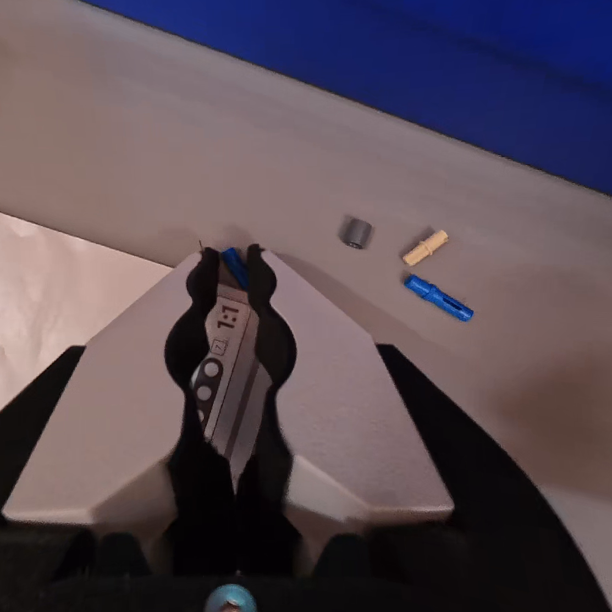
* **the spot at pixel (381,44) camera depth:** 12.4 centimetres
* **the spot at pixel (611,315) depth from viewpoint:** 17.3 centimetres
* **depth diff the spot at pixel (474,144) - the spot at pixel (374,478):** 9.6 centimetres
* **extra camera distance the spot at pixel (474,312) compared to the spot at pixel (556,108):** 3.4 centimetres
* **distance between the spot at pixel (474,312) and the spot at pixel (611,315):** 4.8 centimetres
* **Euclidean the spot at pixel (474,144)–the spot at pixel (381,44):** 5.9 centimetres
